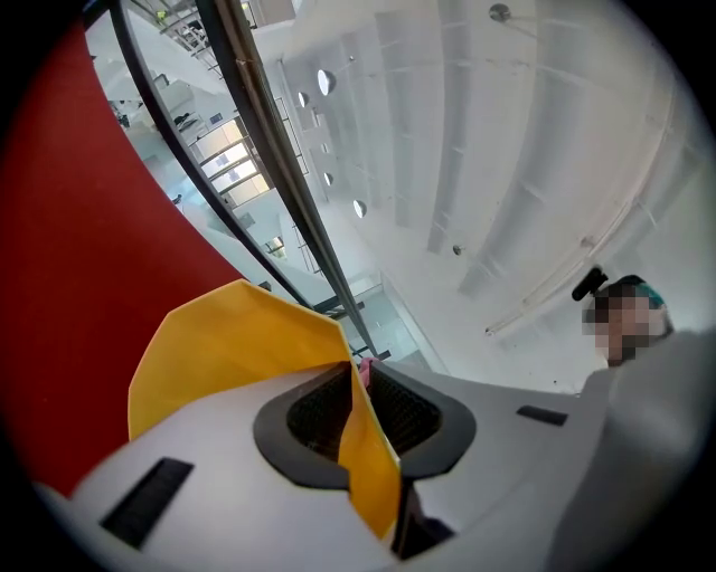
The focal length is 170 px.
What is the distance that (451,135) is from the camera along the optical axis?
216.8 cm

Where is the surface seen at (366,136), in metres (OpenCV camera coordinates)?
(0.221, -3.999, 3.834)

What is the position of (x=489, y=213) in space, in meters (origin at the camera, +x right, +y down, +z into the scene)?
(2.185, -1.124, 2.299)

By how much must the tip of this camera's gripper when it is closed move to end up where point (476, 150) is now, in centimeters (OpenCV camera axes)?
(184.8, -212.6, 183.2)

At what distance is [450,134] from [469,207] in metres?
1.354

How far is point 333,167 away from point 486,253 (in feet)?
18.401

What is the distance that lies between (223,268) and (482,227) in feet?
11.378

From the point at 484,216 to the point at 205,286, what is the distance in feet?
11.306

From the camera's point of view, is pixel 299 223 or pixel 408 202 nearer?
pixel 299 223

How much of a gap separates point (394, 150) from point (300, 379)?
15.742ft

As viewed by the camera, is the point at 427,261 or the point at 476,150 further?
the point at 427,261

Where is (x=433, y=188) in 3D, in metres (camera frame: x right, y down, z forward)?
(1.592, -1.976, 3.154)

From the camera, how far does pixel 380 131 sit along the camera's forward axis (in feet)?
11.069

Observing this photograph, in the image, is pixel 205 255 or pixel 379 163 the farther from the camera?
pixel 379 163

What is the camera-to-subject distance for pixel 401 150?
3337 mm

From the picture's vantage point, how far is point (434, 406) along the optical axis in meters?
0.059

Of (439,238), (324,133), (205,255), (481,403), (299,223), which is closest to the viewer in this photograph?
(481,403)

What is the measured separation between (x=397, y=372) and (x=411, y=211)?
179.03 inches

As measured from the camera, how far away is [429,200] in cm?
341.8

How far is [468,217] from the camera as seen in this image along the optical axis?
8.975 ft

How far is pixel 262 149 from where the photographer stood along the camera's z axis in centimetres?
29.8

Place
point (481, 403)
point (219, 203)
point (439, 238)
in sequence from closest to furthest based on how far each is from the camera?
point (481, 403) < point (219, 203) < point (439, 238)

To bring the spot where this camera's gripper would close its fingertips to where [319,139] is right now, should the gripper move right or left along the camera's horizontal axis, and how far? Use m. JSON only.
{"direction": "left", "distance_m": 1.322}

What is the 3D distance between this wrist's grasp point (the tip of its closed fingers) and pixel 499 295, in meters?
3.664

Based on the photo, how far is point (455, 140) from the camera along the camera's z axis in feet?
7.043

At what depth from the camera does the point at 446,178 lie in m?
2.754

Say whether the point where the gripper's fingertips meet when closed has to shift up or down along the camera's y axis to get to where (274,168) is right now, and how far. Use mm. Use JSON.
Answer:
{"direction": "up", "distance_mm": 329}
